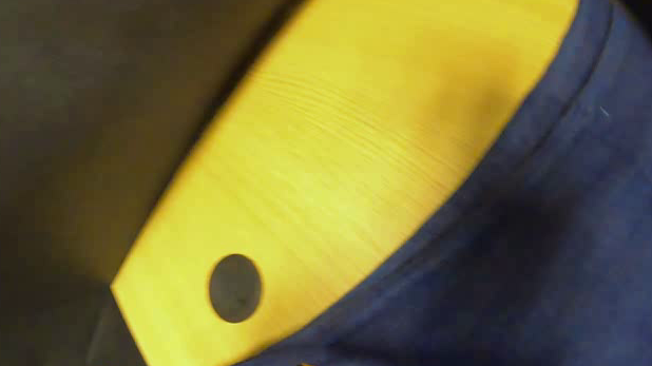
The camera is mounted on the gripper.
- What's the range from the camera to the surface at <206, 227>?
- about 28 cm
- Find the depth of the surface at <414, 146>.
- about 21 cm
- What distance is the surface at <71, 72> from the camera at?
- about 19 cm
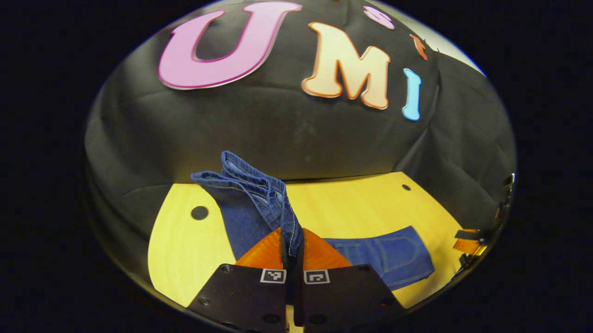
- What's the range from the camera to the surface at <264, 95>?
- about 29 cm
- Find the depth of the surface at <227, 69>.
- about 22 cm
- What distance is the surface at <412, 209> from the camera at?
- about 44 cm
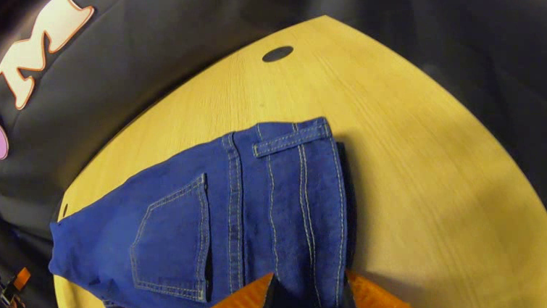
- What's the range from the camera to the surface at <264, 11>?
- about 46 cm
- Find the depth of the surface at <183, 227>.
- about 19 cm
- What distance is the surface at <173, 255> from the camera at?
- about 18 cm
